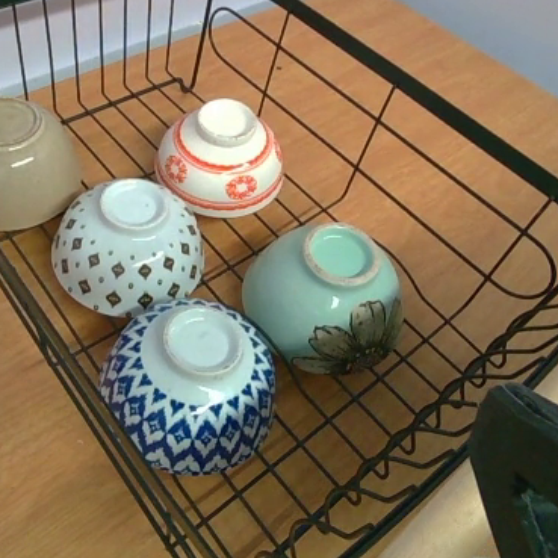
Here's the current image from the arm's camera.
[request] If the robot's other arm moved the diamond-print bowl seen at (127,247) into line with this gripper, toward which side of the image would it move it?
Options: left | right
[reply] right
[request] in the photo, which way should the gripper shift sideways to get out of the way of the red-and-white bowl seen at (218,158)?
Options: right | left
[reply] left
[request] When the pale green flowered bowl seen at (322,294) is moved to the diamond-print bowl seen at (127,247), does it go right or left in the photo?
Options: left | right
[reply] left
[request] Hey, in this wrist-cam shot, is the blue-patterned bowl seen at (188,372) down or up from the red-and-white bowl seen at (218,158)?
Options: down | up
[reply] down
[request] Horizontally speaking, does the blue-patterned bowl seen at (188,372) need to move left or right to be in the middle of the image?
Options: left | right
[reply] right
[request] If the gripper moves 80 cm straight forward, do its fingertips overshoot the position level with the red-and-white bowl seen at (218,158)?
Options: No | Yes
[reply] Yes
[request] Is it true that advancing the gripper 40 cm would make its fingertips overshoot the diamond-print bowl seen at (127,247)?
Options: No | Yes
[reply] Yes
